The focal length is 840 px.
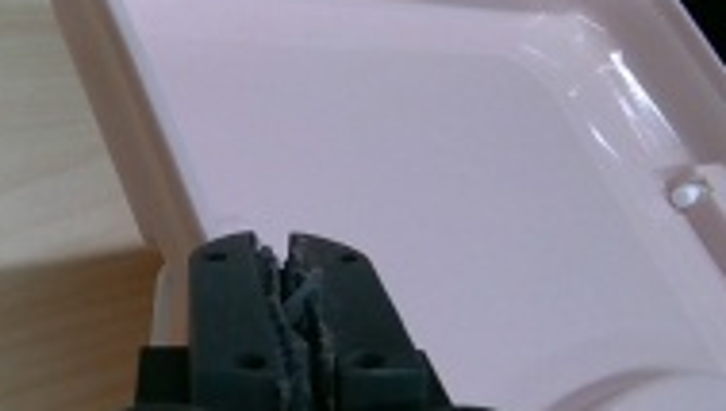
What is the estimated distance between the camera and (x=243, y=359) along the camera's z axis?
0.084 m

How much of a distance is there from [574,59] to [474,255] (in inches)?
4.15

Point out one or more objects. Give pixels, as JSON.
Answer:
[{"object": "lid", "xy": [462, 132]}]

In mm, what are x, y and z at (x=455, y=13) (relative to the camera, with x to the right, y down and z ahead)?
(27, -59, 271)

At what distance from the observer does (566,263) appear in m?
0.235

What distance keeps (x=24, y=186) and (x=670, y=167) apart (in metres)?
0.198

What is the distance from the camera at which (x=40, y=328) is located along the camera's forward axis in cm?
21.3

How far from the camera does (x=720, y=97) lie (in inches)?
11.24

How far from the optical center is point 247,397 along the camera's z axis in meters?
0.081

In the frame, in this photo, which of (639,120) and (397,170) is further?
(639,120)

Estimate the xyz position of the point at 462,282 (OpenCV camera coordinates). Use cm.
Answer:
(2.3, 1.9, 20.8)

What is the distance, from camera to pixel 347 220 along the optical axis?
0.197 metres

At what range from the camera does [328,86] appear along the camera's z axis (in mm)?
220

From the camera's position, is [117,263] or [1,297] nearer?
[1,297]

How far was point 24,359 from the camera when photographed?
0.676ft

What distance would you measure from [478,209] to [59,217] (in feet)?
0.383

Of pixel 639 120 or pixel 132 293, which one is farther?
pixel 639 120

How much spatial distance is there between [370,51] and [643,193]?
0.096 metres
